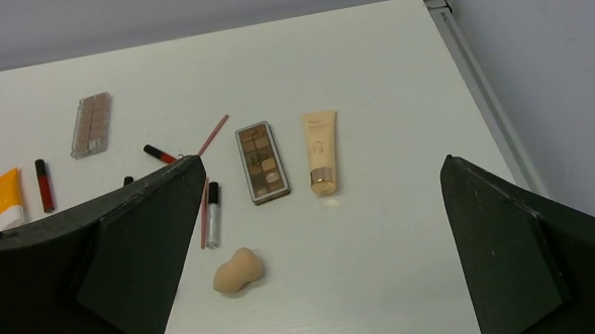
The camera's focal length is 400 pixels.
For reaching the beige sponge at (239, 272), does the beige tube at (320, 151) go up or down in the picture?
(A) down
(B) up
(A) down
As seen in the picture, which way should the gripper move horizontally to close the gap between itself and the beige sponge at (239, 272)?
(A) right
(B) left
(B) left
